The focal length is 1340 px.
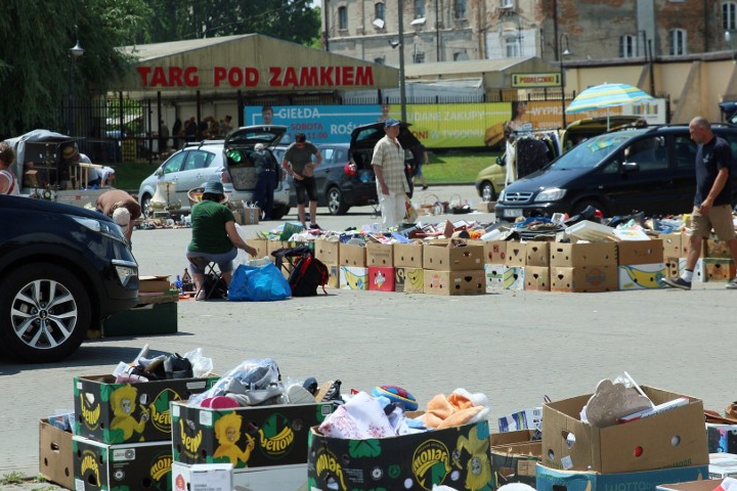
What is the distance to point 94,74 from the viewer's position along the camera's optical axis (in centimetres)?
4606

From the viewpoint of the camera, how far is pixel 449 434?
5.35 metres

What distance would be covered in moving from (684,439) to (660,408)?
0.16 m

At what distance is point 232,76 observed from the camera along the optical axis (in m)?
49.2

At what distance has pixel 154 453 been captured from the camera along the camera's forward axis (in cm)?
645

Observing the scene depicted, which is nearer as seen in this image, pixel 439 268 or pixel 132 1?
pixel 439 268

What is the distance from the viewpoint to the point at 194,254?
15584 millimetres

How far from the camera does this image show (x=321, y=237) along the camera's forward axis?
17866 mm

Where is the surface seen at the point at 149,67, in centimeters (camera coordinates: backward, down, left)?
(-4722, -630, 770)

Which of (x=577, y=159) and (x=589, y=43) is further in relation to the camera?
(x=589, y=43)

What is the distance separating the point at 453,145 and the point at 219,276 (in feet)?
136

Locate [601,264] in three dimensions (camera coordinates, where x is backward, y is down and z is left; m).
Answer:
(-16.07, 0.23, -2.80)

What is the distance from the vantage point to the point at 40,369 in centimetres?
1053

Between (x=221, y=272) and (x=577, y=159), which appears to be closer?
(x=221, y=272)

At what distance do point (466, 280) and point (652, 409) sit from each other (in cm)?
1054

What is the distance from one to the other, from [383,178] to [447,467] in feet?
47.7

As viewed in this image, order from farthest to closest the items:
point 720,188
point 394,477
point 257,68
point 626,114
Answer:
point 257,68, point 626,114, point 720,188, point 394,477

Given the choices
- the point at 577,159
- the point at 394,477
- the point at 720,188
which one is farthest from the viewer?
the point at 577,159

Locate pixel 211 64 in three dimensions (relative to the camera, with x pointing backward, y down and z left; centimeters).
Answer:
(-4852, -655, 569)

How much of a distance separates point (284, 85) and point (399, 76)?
4902mm

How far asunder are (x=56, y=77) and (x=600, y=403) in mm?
40518

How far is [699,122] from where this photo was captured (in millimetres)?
15430

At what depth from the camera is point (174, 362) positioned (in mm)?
6780
